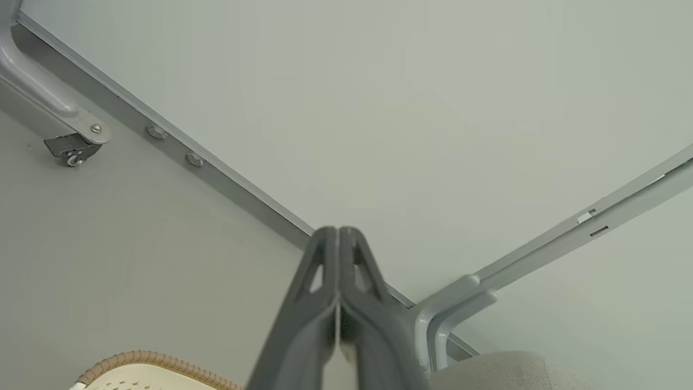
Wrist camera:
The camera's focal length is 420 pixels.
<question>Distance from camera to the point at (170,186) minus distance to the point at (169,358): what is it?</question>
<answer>Around 34.2 centimeters</answer>
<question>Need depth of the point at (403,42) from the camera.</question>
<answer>Around 61.4 centimeters</answer>
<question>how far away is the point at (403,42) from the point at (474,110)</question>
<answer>Around 15.7 centimeters</answer>
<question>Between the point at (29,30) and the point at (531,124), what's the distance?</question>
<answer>Around 81.0 centimeters</answer>
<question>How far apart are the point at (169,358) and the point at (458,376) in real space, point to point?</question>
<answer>Around 48.5 centimeters</answer>
